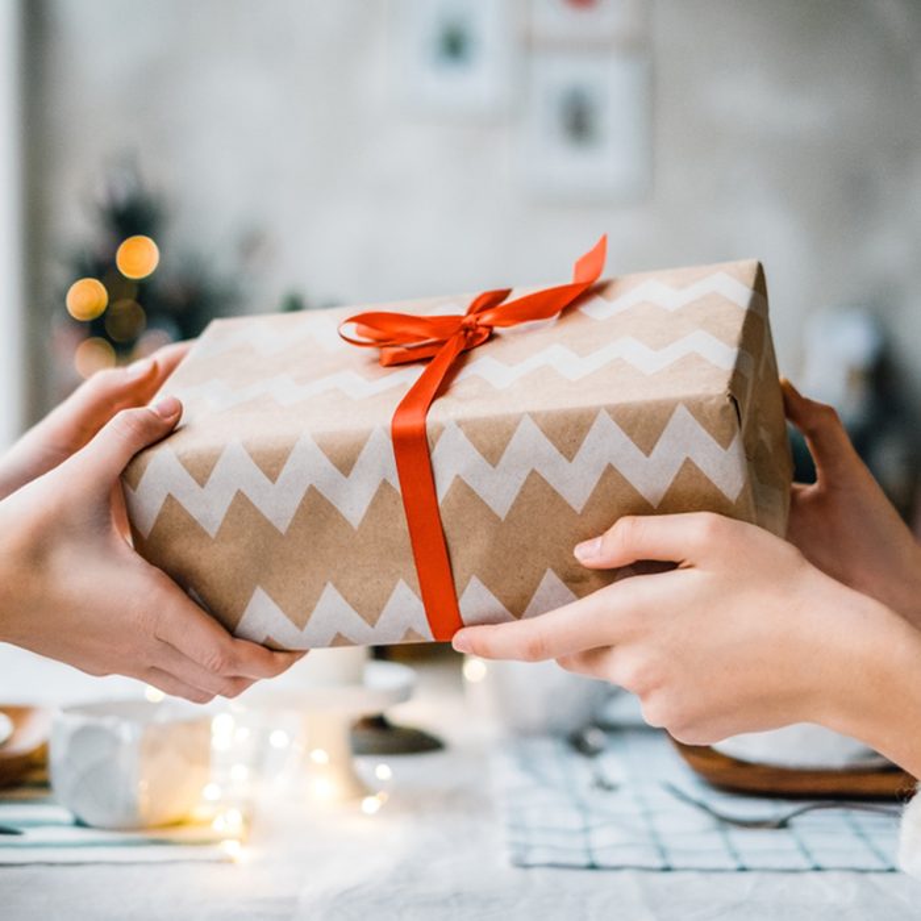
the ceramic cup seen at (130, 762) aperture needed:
113 mm
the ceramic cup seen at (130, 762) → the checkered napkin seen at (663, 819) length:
392 mm
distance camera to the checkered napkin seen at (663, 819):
1196 mm
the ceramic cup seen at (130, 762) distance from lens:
1145 mm
